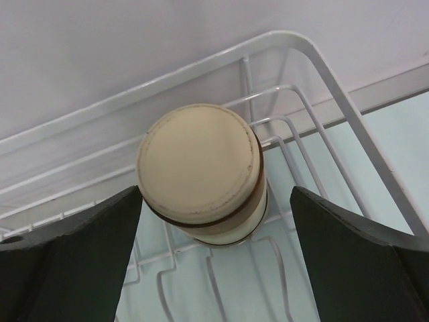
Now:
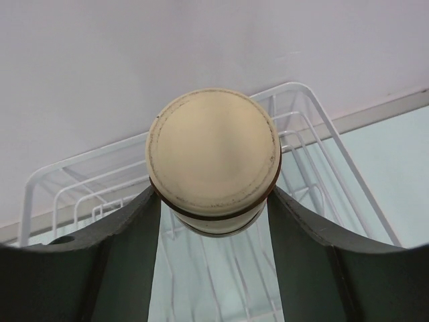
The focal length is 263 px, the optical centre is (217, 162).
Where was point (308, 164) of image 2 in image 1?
[306, 167]
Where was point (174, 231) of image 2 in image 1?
hidden
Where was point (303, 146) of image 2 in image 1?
[297, 138]
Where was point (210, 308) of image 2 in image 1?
out of view
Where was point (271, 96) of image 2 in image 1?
[241, 58]
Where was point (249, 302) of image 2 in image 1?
out of view
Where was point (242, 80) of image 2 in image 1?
[178, 28]
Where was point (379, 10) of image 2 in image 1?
out of view
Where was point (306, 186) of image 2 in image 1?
hidden
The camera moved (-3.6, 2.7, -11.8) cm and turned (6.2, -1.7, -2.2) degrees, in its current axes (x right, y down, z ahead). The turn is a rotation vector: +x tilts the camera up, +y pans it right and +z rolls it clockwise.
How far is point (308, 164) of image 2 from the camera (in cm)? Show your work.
Match in image 1: (306, 167)
Lens distortion: small
With the camera's turn undone = (306, 167) rotated by (-6.2, 1.7, 2.2) degrees = (315, 199)
Shift in y = 199 − 164 = 35 px
Pixels from centre = 199 − 162 = 37 px
Depth = (focal length × move down − pixels from centre × move ahead) / shift = (263 × 2.7 − 37 × (-11.8)) / 35 = (710.1 − (-436.6)) / 35 = 1146.7 / 35 = 32.8 cm
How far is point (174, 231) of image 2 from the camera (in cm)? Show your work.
Match in image 1: hidden, so can't triangulate
Depth by eye ≈ 31.2 cm
